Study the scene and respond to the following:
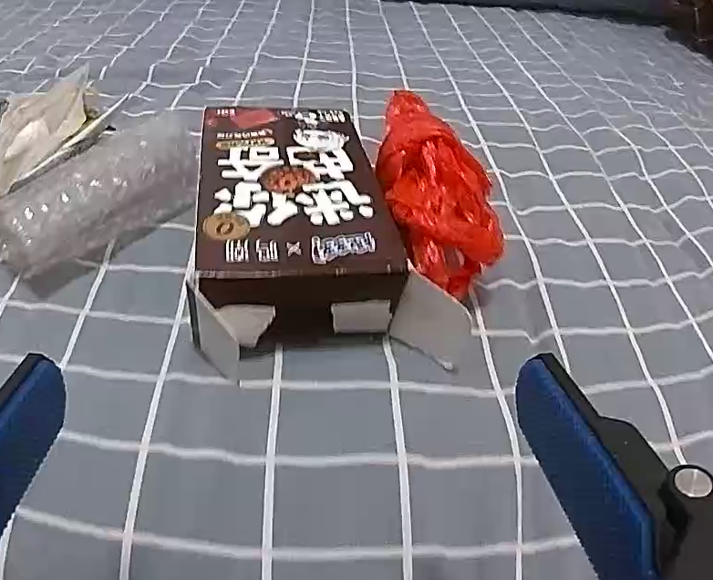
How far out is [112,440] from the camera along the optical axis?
0.20 m

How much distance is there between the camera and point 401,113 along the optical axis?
36.1 centimetres

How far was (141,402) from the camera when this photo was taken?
0.713 ft

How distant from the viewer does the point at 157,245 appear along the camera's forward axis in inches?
11.80

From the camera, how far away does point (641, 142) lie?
450 millimetres

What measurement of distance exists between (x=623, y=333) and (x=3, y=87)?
55.4 cm

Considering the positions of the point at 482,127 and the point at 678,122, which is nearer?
the point at 482,127

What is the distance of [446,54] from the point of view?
1.969 feet

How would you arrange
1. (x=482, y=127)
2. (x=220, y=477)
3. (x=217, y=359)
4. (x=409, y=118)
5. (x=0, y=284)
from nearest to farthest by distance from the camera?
(x=220, y=477), (x=217, y=359), (x=0, y=284), (x=409, y=118), (x=482, y=127)

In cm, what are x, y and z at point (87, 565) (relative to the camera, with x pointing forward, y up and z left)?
(16.6, -10.2, 9.0)

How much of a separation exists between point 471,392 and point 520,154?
9.33 inches

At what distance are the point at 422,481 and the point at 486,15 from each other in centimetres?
73.7

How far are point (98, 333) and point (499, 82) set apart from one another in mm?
463

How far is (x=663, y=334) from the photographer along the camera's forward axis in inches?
11.32

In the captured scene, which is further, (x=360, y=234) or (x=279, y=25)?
(x=279, y=25)

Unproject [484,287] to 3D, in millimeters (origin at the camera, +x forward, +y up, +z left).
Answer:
(301, 0, -70)

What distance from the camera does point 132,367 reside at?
232mm

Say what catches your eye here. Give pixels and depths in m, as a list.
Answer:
- long carton (296, 214): 0.253 m
- bed (373, 525): 0.193 m
- plastic bag (437, 197): 0.271 m
